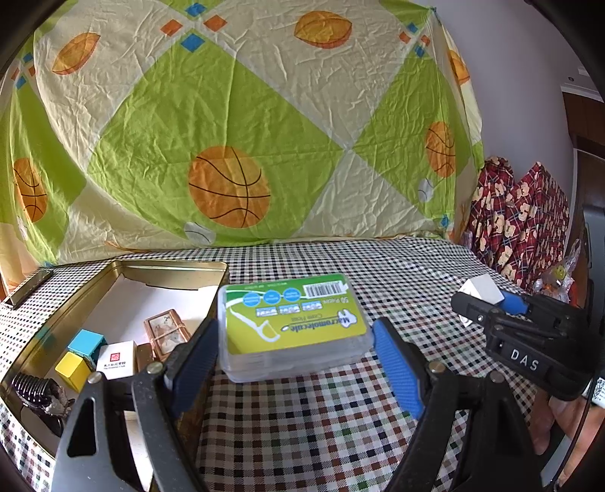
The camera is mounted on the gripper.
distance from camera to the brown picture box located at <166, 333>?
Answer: 0.198 m.
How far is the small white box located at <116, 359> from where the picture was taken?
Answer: 0.143 m.
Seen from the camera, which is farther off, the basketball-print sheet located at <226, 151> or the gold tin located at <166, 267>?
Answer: The basketball-print sheet.
